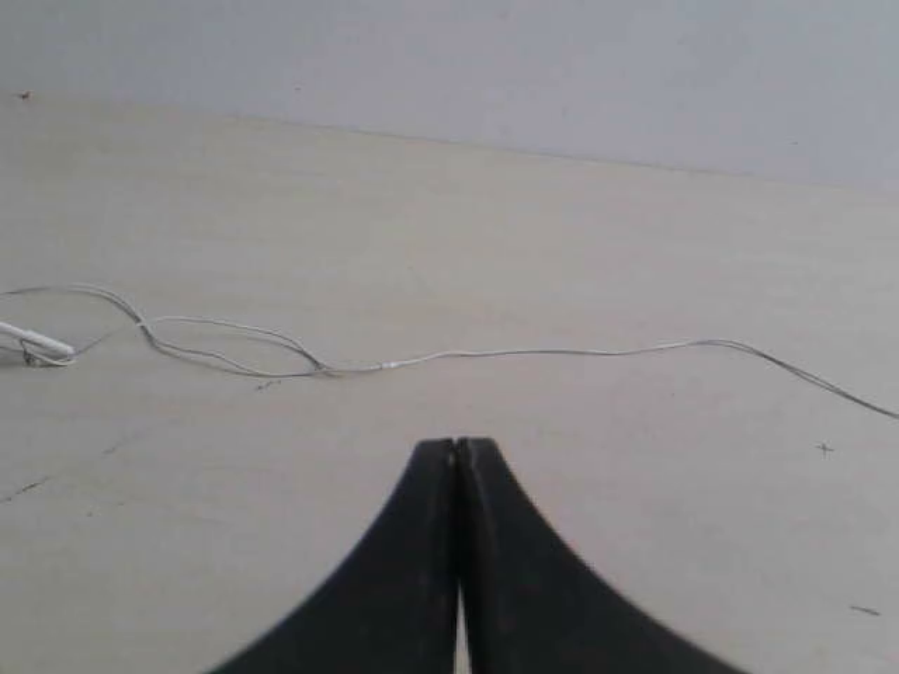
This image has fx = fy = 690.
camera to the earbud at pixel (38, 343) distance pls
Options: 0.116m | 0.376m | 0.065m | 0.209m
0.376m
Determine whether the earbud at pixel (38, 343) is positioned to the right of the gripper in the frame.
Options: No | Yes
No
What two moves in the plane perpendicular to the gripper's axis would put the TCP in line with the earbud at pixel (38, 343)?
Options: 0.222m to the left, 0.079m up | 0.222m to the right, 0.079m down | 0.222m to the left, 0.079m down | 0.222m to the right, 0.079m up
0.222m to the left, 0.079m down
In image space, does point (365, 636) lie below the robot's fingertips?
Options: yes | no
yes
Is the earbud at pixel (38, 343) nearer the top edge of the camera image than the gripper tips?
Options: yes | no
yes
